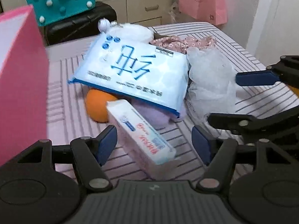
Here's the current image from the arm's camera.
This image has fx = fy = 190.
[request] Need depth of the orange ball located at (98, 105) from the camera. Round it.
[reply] About 20 cm.
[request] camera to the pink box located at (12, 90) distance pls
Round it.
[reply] About 13 cm from the camera.
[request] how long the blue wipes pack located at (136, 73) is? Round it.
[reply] Probably 12 cm.
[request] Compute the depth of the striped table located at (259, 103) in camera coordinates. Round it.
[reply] 24 cm from the camera.
